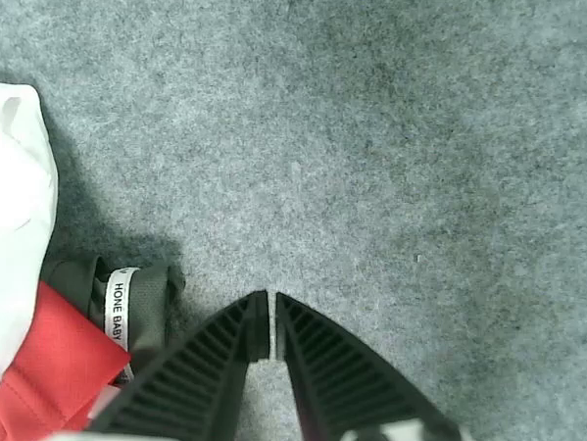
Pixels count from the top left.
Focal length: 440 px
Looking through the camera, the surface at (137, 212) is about 20.8 centimetres away.
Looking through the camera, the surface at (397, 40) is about 17.8 centimetres away.
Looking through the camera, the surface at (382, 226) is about 21.3 centimetres away.
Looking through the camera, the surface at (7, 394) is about 16.0 centimetres away.
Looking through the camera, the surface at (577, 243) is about 21.5 centimetres away.
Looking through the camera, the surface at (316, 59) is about 18.1 centimetres away.
